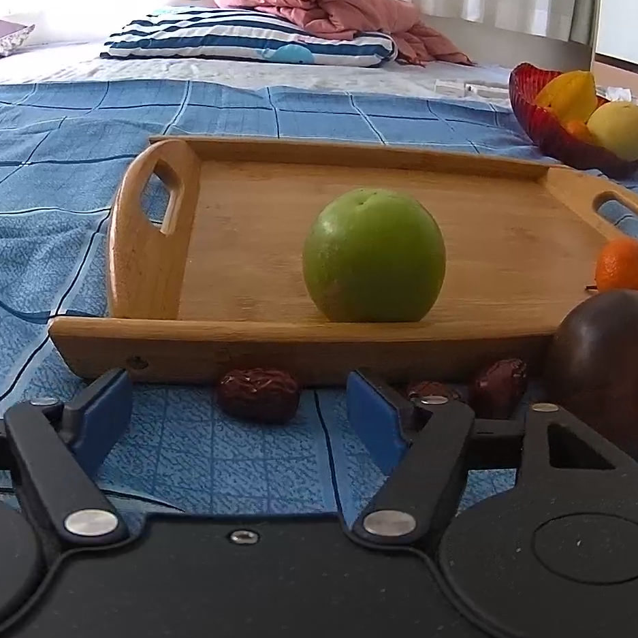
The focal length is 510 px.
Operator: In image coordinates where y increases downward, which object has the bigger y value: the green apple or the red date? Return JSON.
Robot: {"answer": "the red date"}
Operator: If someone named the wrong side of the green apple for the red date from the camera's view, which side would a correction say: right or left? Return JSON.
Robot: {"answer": "left"}
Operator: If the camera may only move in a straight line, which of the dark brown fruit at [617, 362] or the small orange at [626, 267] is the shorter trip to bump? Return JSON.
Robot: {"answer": "the dark brown fruit"}
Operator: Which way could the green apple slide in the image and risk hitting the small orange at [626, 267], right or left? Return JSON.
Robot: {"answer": "right"}
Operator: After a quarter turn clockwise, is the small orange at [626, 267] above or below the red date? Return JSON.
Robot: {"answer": "below"}
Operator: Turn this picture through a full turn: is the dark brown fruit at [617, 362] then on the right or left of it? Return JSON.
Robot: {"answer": "right"}
